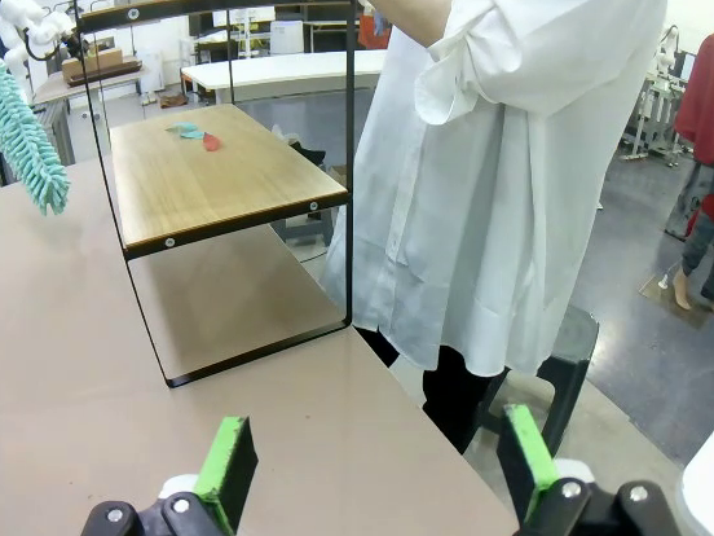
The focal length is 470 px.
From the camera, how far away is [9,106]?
1.806 feet

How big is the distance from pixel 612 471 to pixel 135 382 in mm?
1418

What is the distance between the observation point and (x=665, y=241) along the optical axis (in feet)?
8.255

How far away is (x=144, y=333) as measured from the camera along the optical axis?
1.637 ft

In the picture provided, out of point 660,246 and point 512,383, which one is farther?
point 660,246

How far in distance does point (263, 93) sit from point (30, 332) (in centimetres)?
142.8

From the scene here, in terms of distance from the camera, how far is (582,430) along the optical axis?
1384mm

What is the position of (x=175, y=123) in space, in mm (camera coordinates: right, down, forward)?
(-269, -217, 637)

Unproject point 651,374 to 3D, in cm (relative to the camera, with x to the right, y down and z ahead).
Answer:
(118.3, 41.5, 157.8)

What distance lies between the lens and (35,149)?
1.859 feet

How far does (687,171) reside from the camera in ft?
12.383

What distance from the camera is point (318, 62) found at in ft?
6.681

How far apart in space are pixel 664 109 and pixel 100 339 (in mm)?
5105

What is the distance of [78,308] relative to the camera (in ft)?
1.739

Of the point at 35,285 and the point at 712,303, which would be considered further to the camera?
the point at 712,303

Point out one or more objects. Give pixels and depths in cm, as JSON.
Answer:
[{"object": "shelf", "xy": [208, 180], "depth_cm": 45.8}]

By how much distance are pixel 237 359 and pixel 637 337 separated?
74.30 inches

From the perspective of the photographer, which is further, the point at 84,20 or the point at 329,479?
the point at 329,479
